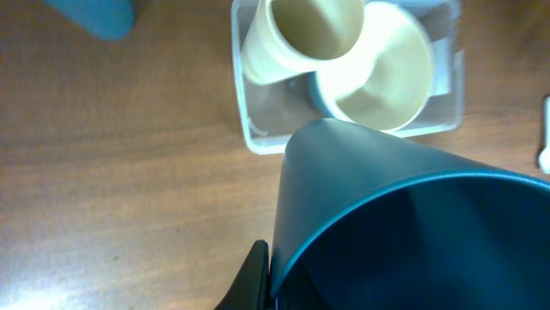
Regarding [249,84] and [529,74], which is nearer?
[249,84]

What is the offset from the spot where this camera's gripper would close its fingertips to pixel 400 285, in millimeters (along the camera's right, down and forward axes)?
(58, 25, 31)

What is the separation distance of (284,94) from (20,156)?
14.27 inches

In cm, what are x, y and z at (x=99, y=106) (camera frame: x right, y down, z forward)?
(-23.7, -6.6, 37.2)

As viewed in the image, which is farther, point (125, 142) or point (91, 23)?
point (125, 142)

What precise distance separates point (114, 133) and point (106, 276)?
20.2 centimetres

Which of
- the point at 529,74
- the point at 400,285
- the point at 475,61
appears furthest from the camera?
the point at 529,74

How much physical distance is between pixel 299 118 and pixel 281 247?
375 mm

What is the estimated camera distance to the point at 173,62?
39.1cm

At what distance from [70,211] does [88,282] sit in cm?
10.3

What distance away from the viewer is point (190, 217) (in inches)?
16.23

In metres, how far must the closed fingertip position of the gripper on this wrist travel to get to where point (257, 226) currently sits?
0.353

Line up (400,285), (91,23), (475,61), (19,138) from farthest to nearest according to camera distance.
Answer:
(475,61)
(19,138)
(91,23)
(400,285)

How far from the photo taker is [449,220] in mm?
130

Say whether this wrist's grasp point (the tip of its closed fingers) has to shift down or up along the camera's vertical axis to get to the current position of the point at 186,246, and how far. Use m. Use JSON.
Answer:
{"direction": "down", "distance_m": 0.102}

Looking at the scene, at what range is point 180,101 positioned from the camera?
39.7 centimetres

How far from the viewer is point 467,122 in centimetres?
52.9

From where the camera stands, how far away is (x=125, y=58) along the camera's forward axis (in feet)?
1.232

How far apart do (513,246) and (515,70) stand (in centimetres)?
62.2

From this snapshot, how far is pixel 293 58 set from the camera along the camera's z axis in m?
0.239

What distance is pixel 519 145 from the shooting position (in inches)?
22.28

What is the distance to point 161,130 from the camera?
0.394m

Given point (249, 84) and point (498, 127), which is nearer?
point (249, 84)

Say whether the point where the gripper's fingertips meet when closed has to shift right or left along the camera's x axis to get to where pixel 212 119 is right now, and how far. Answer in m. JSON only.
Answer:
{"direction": "left", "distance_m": 0.092}

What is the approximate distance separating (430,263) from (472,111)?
1.711 feet

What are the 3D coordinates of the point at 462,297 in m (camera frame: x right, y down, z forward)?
(0.077, 0.059, 0.114)

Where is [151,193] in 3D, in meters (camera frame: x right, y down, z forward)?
(-0.177, 0.054, 0.396)
